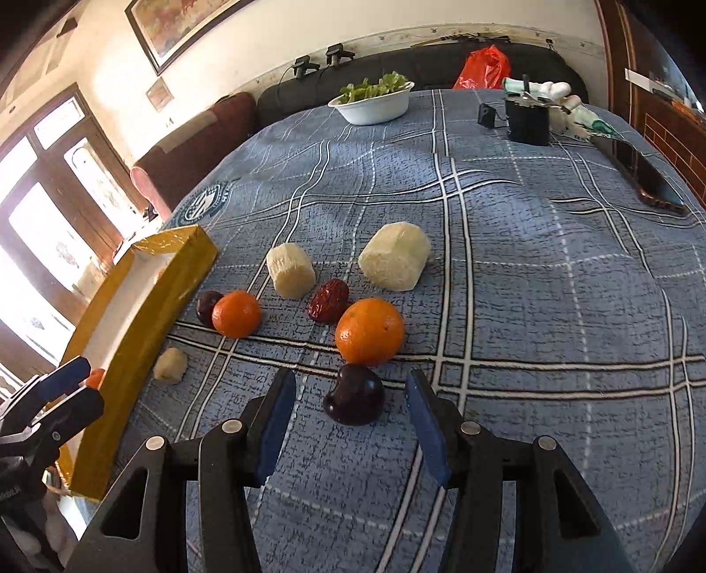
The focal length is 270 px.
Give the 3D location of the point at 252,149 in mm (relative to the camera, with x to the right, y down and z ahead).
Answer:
(-205, -331, 484)

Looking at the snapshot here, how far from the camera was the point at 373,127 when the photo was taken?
0.350m

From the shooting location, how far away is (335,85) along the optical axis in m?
1.066

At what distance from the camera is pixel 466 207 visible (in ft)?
0.610

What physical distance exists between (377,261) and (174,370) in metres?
0.170

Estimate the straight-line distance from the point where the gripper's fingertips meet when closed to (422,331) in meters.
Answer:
0.047

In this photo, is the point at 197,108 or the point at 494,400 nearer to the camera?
the point at 494,400

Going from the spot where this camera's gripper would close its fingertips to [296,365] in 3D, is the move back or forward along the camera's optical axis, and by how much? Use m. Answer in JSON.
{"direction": "forward", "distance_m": 0.026}

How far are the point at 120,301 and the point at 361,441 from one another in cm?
40.2

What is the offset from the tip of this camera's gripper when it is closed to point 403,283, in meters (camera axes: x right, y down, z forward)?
(0.031, -0.049, 0.028)

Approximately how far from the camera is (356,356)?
126mm

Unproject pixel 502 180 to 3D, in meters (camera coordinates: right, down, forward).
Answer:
(0.115, -0.094, 0.164)

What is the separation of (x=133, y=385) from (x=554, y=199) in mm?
400

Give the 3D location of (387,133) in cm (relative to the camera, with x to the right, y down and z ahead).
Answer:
(5.3, -23.6, 31.7)

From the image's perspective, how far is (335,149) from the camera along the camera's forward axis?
11.86 inches

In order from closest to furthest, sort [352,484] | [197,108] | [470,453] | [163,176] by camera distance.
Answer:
[470,453], [352,484], [163,176], [197,108]

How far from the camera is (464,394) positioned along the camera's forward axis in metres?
0.117

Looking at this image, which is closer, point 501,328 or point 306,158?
point 501,328

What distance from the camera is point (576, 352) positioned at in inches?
4.09

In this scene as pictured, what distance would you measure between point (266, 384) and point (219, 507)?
0.113 metres

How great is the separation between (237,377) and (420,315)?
12.4 centimetres

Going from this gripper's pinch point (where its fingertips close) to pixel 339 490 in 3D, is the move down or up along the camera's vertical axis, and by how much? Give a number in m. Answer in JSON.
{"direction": "down", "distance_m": 0.051}

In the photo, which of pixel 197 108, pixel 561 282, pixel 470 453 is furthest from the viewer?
pixel 197 108

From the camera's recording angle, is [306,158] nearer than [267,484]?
No

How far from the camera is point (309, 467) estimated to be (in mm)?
117

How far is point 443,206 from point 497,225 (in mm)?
48

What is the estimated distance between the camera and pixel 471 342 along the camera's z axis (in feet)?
0.429
